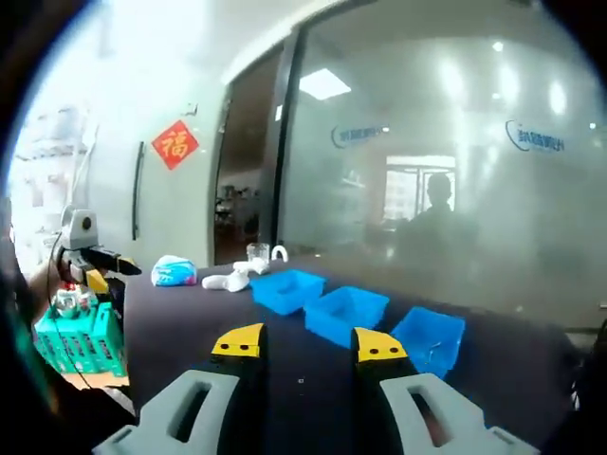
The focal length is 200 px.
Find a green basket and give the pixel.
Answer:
(81, 342)

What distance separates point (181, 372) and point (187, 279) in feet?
1.114

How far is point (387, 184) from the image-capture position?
0.607 meters

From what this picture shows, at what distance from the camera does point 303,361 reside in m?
0.271

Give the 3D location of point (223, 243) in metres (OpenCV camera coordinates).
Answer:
(-0.761, 0.073, 1.575)

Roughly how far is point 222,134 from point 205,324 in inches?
66.46

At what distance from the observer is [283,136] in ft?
2.904

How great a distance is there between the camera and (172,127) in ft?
3.882

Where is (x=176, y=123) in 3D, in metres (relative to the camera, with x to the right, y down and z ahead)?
(-1.145, -0.927, 1.202)

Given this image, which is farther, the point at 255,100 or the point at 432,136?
the point at 255,100

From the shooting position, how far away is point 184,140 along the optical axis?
1.289 metres

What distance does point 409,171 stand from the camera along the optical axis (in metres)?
0.552

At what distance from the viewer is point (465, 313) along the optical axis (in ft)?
1.319

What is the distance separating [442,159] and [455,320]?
1.451 feet

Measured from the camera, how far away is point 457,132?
42.7 cm

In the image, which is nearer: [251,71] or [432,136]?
[432,136]

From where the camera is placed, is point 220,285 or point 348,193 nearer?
point 220,285

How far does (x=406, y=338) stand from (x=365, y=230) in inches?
16.38
